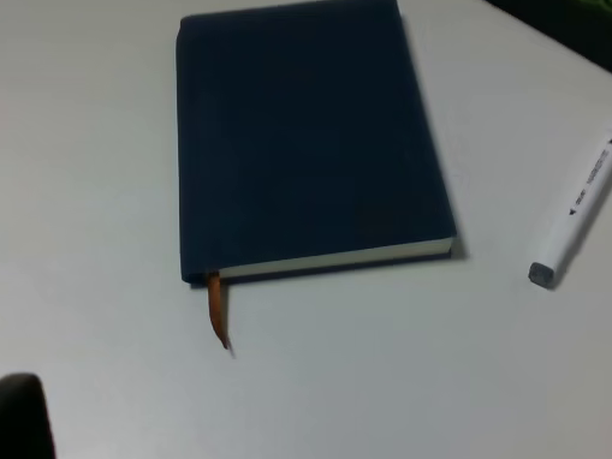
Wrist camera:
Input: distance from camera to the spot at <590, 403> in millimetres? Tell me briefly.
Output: About 370 mm from the camera.
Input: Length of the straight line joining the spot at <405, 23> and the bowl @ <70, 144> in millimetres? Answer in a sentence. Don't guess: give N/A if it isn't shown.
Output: N/A
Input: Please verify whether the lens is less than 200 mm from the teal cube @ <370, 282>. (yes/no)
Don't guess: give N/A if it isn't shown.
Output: N/A
